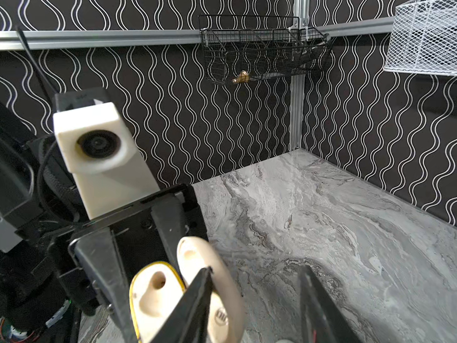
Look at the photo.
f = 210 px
left/right shift for the case at [155, 298] - 44 mm to the left
left/right shift for the lid at [222, 304] - 13 mm to the left
